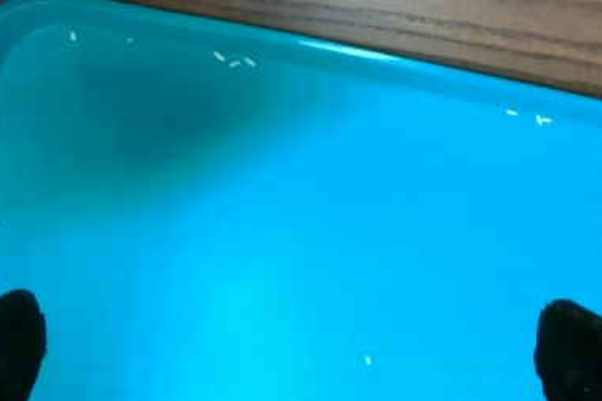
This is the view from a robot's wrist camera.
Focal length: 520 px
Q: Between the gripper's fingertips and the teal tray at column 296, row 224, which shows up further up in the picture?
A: the teal tray at column 296, row 224
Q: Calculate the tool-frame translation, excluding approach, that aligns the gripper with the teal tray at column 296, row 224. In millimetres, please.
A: 2 to the right and 89 down
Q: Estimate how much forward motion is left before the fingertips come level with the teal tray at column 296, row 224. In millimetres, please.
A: 153
